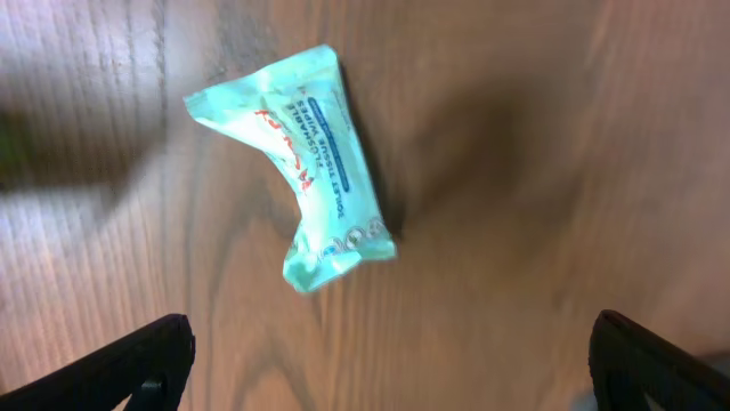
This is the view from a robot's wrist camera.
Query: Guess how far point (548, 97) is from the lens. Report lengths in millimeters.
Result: 242 mm
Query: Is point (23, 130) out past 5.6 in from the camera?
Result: yes
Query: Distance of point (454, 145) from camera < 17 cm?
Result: no
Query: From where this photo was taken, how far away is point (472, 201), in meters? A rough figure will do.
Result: 0.25 m
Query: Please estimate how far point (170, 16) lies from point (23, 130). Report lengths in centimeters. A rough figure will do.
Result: 10 cm
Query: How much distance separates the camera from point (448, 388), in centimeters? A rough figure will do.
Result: 29 cm
